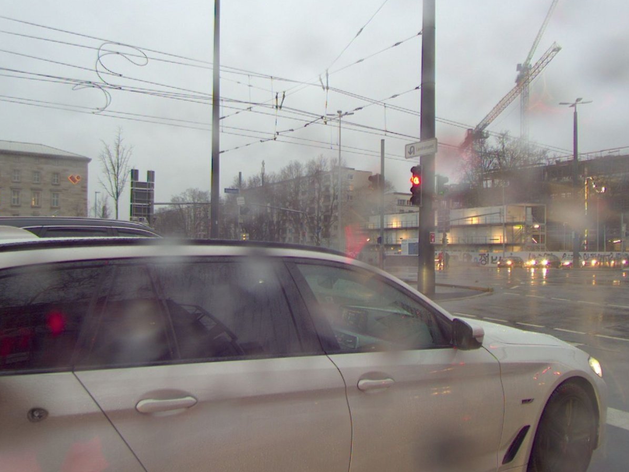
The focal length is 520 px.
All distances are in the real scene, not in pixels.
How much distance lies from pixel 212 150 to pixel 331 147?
8934mm

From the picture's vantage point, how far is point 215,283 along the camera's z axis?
7.34ft

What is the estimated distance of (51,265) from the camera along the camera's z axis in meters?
1.73

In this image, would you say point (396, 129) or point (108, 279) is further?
point (396, 129)

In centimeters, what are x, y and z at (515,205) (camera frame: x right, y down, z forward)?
(2958, -434, 7940)

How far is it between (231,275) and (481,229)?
269 ft

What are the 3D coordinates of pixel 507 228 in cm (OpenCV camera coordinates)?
(2799, -102, 7813)

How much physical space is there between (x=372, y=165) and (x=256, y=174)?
890cm

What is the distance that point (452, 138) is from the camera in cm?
1472

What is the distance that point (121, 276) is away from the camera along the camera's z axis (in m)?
2.03

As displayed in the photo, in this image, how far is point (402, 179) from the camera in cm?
1529

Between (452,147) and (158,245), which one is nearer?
(158,245)

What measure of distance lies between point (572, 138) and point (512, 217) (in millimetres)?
28099

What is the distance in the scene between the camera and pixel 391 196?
1541 centimetres

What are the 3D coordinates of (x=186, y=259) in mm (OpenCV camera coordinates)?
(-550, 97, 2177)

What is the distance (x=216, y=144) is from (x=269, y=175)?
2.72m

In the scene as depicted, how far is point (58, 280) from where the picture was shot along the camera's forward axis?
1.85 meters

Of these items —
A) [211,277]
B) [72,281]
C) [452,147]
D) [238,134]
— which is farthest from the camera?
[238,134]

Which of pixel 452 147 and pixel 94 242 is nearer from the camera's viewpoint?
pixel 94 242

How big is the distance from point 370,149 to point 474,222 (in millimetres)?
69639

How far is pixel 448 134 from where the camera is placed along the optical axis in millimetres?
14770

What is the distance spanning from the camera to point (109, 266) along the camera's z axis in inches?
78.0

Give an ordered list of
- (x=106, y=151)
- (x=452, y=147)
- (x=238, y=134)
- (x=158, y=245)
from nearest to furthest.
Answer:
(x=158, y=245) → (x=452, y=147) → (x=106, y=151) → (x=238, y=134)
